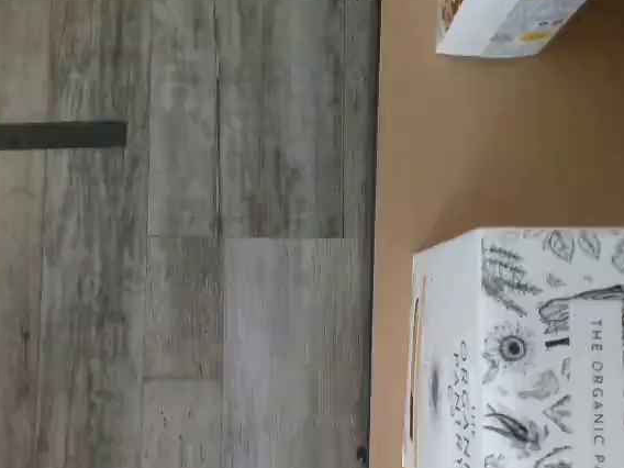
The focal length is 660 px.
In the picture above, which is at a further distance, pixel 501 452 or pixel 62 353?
pixel 62 353

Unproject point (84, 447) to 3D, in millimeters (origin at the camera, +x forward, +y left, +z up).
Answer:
(447, 154, -144)

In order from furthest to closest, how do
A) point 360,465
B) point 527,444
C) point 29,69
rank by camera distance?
point 29,69 > point 360,465 > point 527,444

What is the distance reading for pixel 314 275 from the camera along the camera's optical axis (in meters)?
0.45

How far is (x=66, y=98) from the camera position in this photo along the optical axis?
0.47 metres

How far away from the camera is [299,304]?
0.45m

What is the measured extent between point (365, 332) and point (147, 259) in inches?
6.20

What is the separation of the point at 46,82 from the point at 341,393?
0.978 feet

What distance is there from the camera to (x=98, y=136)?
18.35 inches

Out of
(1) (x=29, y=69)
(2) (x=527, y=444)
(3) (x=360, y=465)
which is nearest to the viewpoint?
(2) (x=527, y=444)

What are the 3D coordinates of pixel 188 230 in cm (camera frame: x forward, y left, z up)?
(45.8, 8.5, 0.3)

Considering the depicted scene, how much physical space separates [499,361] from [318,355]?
0.883 feet

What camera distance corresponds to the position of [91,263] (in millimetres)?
458

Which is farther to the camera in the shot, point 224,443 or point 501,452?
point 224,443

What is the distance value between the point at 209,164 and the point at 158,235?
0.06 m

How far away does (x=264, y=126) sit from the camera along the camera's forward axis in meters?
0.47

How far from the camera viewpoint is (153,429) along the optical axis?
0.45 meters

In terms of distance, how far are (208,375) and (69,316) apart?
0.10 metres

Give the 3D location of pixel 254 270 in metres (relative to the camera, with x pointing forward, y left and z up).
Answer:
(0.454, 0.040, -0.025)

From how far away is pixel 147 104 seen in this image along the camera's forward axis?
0.47 m

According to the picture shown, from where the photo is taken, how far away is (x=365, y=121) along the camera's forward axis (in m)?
0.47

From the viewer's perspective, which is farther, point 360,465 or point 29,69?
point 29,69

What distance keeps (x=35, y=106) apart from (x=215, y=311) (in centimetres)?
19.2
